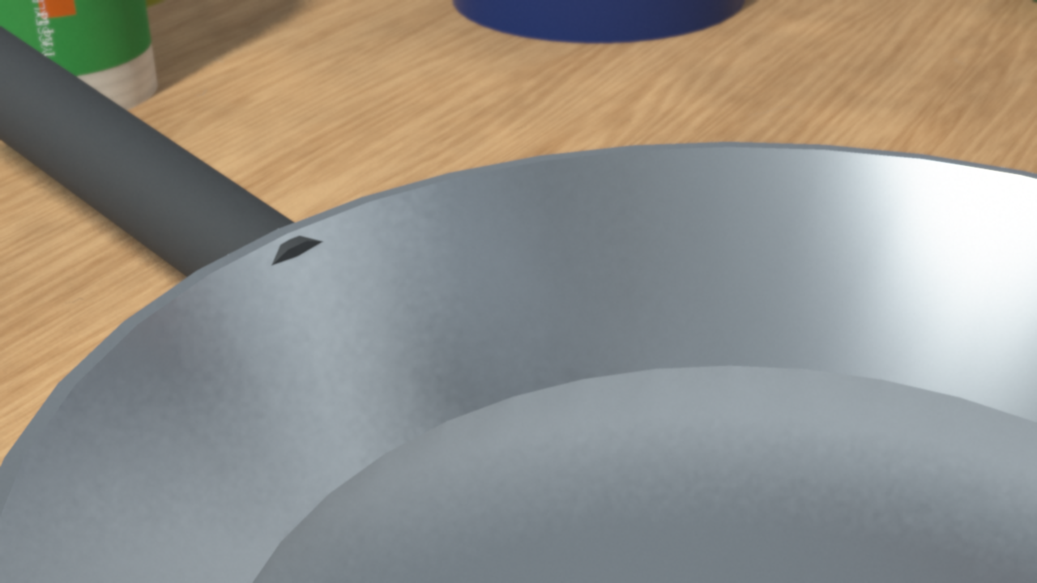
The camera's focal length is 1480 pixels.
What is the distance between the point at column 941, row 529 and the point at column 646, row 568, measured point to point? I need it in millimeters. Reply in plain English.
distance from the point at column 941, row 529 to the point at column 646, row 568 is roughly 55 mm

Work out how far the point at column 681, row 30 is from the camera's viewpoint. I need it in millimeters. Reply in plain English.
The estimated depth of the point at column 681, row 30 from the camera is 520 mm.

Give the 3D distance separating the point at column 796, row 86 and the point at column 496, row 553. I need it in millimeters. Reply in plain English.
The distance of the point at column 796, row 86 from the point at column 496, row 553 is about 258 mm.

